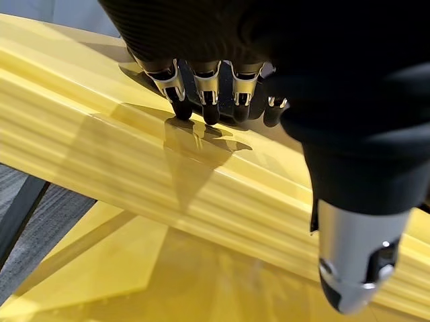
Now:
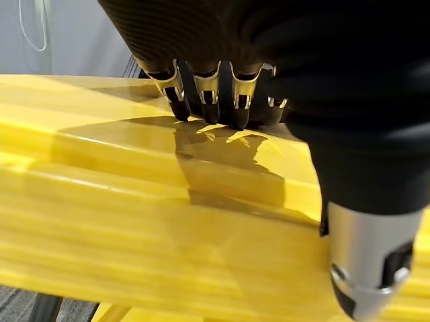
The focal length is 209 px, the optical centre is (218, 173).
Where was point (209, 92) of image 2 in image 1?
on the gripper
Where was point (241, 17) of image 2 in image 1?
on the gripper
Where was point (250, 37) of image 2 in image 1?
on the gripper
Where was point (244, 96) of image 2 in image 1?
on the gripper
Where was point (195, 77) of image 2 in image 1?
on the gripper
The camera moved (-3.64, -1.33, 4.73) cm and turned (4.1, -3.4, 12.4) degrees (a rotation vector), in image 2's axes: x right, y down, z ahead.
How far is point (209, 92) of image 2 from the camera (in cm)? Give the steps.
In image 1: it moves with the camera, so can't triangulate
Estimated depth ~ 14.5 cm
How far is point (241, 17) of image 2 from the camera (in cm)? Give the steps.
In image 1: it moves with the camera, so can't triangulate
Estimated depth ~ 5.4 cm
